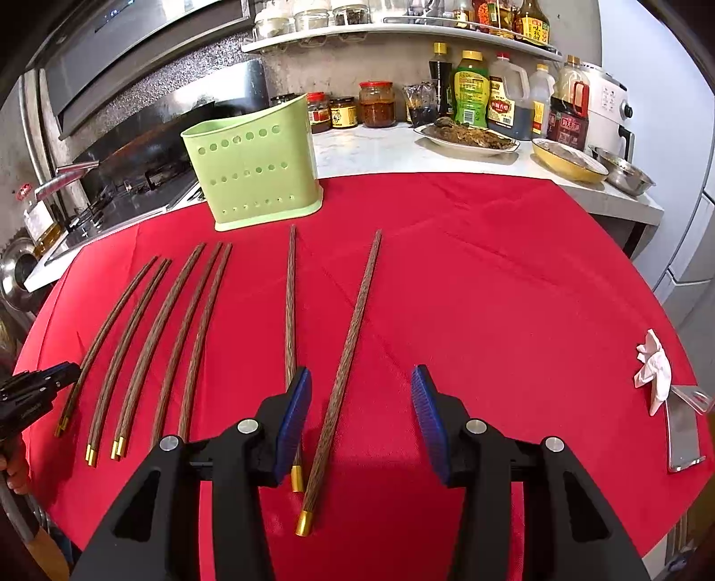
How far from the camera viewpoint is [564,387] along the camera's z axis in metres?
0.144

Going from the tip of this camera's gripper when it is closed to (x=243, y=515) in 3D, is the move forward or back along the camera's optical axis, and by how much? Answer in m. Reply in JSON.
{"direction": "back", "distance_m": 0.086}

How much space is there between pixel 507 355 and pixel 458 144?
0.400 metres

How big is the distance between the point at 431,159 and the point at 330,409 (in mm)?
429

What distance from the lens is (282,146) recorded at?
238mm

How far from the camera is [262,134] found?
22.5cm

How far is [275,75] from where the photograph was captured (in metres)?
0.529

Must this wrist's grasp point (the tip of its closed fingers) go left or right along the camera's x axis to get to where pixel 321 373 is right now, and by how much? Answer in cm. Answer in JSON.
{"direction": "left", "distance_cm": 2.6}

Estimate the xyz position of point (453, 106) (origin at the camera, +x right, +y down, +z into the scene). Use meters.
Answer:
(0.251, -0.541, 0.571)

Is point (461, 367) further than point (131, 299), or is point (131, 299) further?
point (131, 299)

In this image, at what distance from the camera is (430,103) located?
1.810ft

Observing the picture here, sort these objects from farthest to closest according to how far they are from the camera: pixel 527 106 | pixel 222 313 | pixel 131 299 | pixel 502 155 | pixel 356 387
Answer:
1. pixel 527 106
2. pixel 502 155
3. pixel 131 299
4. pixel 222 313
5. pixel 356 387

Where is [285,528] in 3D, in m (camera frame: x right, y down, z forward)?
(-0.040, 0.119, 0.107)

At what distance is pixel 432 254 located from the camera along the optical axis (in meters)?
0.239

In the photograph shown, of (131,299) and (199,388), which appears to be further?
(131,299)

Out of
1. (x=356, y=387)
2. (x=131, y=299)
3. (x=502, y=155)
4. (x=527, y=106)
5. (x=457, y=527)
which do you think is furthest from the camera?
(x=527, y=106)

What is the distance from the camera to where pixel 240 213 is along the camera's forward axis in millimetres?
292

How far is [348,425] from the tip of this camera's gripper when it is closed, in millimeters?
38

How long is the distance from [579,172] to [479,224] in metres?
0.334

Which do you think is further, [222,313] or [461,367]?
[222,313]

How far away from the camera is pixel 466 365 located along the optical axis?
0.166m

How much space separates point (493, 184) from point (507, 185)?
0.98 inches

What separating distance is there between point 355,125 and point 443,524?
0.794 metres

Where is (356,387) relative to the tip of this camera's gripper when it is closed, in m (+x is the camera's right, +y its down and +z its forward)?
(-0.004, 0.014, 0.035)

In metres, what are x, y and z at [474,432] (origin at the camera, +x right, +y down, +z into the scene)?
(0.034, 0.038, 0.072)

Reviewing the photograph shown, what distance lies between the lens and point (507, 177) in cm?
35.1

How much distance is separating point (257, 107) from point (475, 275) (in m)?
0.760
